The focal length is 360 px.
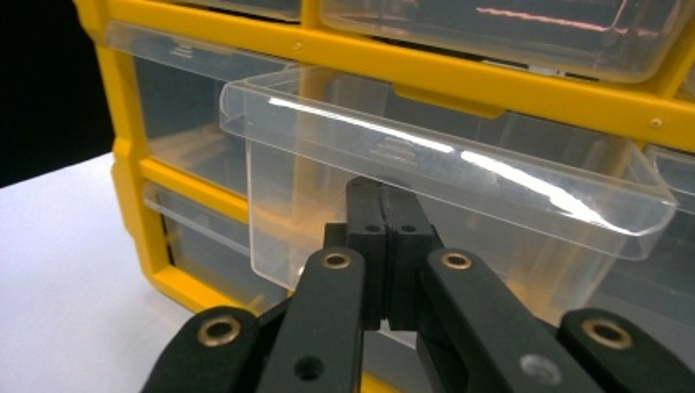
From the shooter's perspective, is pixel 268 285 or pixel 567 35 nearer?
pixel 567 35

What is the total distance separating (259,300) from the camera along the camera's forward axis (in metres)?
0.242

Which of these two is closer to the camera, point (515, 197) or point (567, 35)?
point (515, 197)

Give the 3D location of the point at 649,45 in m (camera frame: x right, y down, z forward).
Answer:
(0.084, -0.042, 0.099)

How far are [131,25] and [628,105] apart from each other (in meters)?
0.217

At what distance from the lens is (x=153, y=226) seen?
257mm

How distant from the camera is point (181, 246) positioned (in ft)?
0.869

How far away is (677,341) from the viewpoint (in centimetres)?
12.8

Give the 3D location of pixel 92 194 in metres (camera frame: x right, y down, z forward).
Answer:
(-0.282, -0.002, 0.392)

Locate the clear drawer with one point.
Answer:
(426, 180)

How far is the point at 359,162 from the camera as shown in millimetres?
95

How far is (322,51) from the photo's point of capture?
14.0 cm

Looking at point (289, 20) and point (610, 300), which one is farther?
point (289, 20)

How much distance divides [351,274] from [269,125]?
54mm

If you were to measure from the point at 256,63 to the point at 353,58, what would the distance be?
4.6 cm

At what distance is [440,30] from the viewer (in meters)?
0.121

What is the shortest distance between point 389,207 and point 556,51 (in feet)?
0.238

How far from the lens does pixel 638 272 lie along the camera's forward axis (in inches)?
4.94
